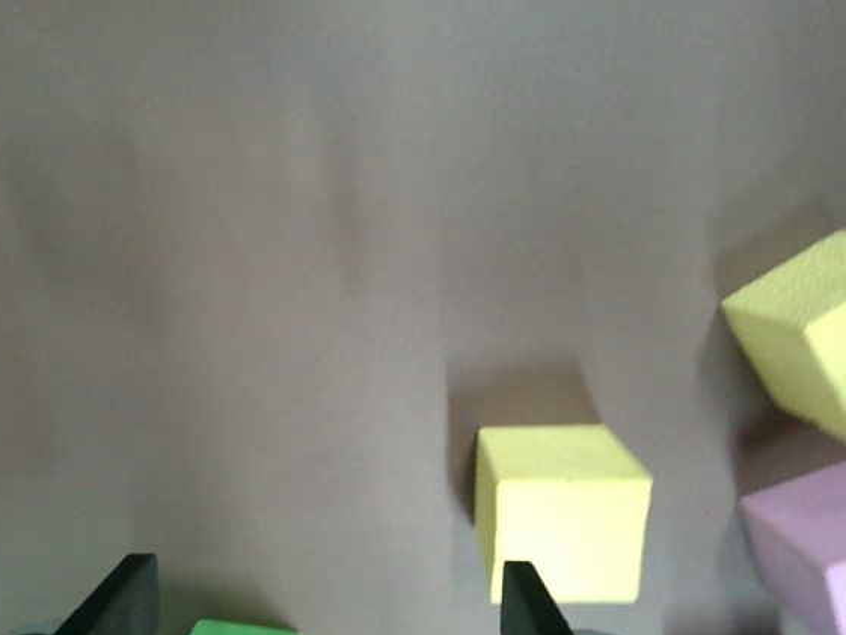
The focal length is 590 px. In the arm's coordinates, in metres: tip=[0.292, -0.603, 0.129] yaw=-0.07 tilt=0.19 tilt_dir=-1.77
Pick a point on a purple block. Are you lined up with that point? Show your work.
Purple block: at (793, 519)
Spot straight below the gripper: (353, 419)
Offset right in the picture ≈ 0.212 m
Offset up in the picture ≈ -0.043 m
Picture right, in the arm's axes = (cos(yaw), sin(yaw)) = (cos(-0.07), sin(-0.07)) = (0.998, -0.070)
Picture up, in the arm's axes = (-sin(yaw), cos(yaw)) = (0.070, 0.998)
Move = offset right × picture right + offset up × picture up = 0.212 × (0.998, -0.070) + (-0.043) × (0.070, 0.998) = (0.209, -0.058) m
Goal = tip + move = (0.292, -0.603) + (0.209, -0.058) = (0.501, -0.661) m
Distance to move = √(0.209² + (-0.058)²) = 0.217 m
Lined up (within 0.02 m)? 0.217 ≥ 0.02, so no
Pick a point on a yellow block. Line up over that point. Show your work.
Yellow block: at (563, 496)
Spot straight below the gripper: (353, 419)
Offset right in the picture ≈ 0.089 m
Offset up in the picture ≈ -0.014 m
Picture right, in the arm's axes = (cos(yaw), sin(yaw)) = (cos(-0.07), sin(-0.07)) = (0.998, -0.070)
Picture up, in the arm's axes = (-sin(yaw), cos(yaw)) = (0.070, 0.998)
Move = offset right × picture right + offset up × picture up = 0.089 × (0.998, -0.070) + (-0.014) × (0.070, 0.998) = (0.088, -0.020) m
Goal = tip + move = (0.292, -0.603) + (0.088, -0.020) = (0.380, -0.623) m
Distance to move = √(0.088² + (-0.020)²) = 0.090 m
Already lined up (within 0.02 m)? 0.090 ≥ 0.02, so no
